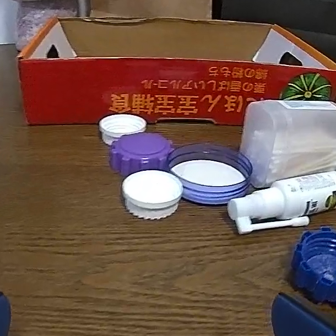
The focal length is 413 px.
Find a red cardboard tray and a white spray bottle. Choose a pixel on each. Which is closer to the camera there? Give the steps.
Red cardboard tray: at (178, 91), depth: about 39.0 cm
White spray bottle: at (293, 198), depth: about 27.0 cm
Compare the depths: 27.0 < 39.0
Closer: white spray bottle
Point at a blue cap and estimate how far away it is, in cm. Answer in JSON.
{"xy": [335, 264], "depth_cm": 23.7}
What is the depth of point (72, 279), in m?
0.24
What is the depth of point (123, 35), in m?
0.57
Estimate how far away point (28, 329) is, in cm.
20.5
